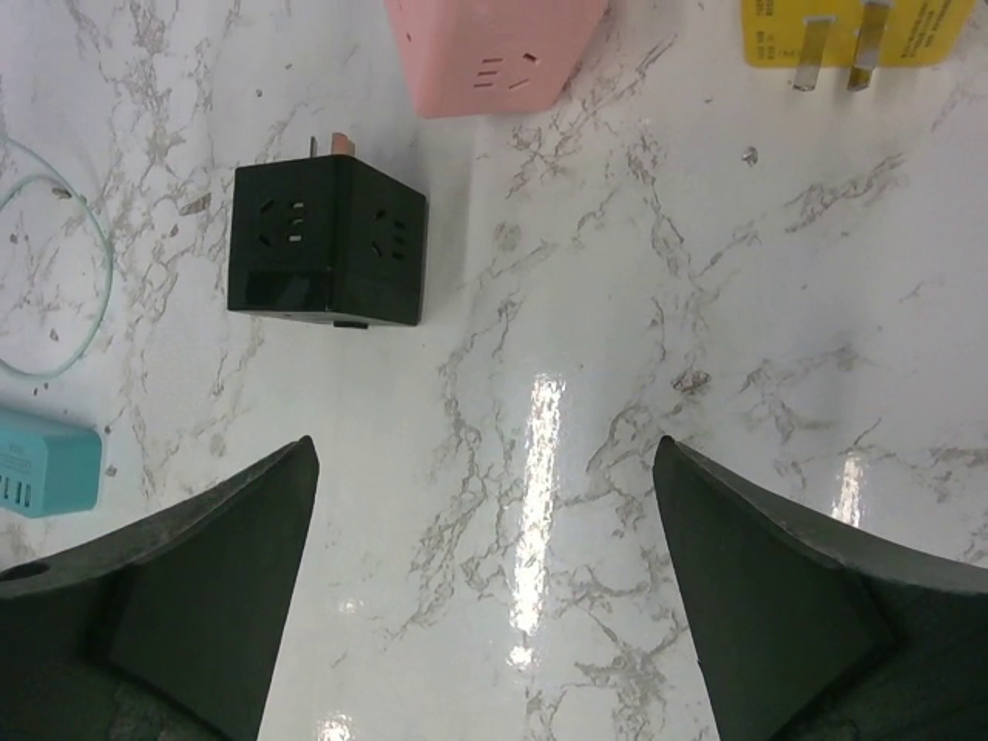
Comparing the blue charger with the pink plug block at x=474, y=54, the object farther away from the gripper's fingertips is the blue charger.
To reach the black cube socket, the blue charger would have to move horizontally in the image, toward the right.
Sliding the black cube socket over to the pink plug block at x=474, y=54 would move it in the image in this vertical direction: up.
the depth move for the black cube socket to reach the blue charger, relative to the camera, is farther
